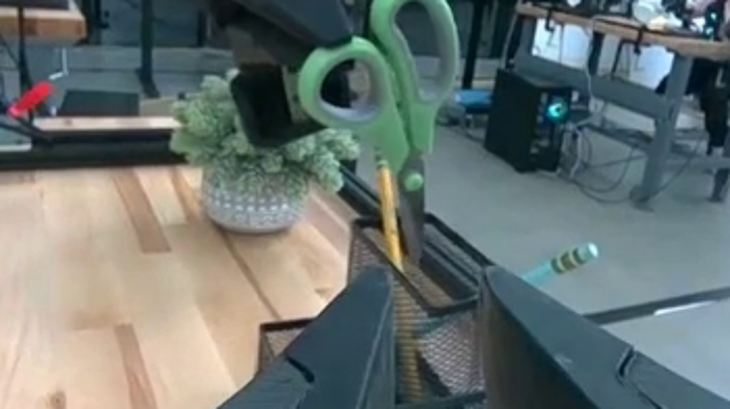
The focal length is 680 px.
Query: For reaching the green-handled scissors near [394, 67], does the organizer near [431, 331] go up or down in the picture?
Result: Up.
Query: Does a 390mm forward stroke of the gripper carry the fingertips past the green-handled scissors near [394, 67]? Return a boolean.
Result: True
